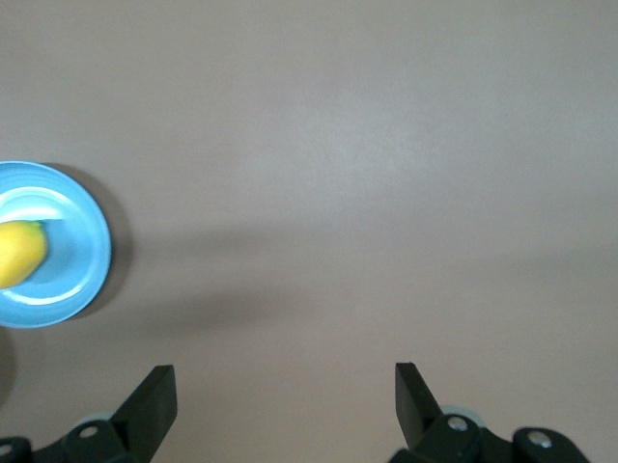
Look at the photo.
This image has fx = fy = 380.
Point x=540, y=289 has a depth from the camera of 51.1 centimeters.
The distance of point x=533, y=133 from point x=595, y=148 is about 8.8 centimeters.
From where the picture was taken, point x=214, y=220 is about 47.5 centimeters away.
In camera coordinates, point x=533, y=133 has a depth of 48.1 centimeters.
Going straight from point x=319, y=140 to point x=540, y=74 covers 29.5 centimeters.
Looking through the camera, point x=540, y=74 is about 47.1 centimeters away.
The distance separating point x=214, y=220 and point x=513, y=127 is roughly 40.2 centimeters.
